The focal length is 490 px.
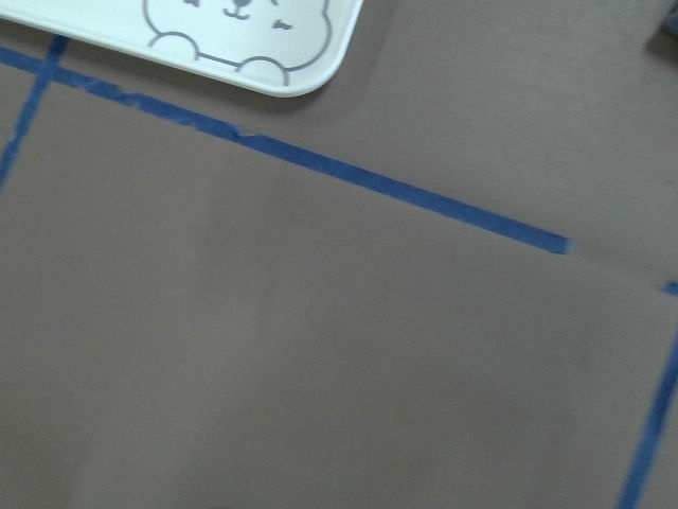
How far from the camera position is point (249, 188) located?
28.1cm

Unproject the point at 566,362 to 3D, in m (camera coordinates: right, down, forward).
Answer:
(0.119, 0.057, 0.258)

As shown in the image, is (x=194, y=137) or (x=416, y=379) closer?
(x=416, y=379)

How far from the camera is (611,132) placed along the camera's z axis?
26.9 cm

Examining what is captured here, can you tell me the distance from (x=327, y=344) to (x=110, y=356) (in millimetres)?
124

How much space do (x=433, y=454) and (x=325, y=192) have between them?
153 mm

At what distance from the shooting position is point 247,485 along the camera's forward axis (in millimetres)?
263

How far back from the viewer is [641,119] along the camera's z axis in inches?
10.58

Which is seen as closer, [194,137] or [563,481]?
[563,481]

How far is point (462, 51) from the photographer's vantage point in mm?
281

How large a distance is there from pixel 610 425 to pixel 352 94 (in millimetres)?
226

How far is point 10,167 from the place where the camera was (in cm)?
29.4

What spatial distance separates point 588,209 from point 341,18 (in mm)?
177

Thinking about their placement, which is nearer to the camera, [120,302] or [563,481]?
[563,481]

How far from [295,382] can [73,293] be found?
139 millimetres

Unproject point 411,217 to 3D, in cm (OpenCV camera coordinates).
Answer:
(4.0, -1.9, 27.2)

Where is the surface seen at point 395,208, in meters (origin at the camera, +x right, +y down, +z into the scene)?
(0.031, -0.025, 0.274)

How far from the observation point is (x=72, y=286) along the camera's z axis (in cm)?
28.3

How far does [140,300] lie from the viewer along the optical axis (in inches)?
10.99

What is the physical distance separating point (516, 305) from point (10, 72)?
1.089 feet

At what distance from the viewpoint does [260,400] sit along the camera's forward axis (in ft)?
0.879
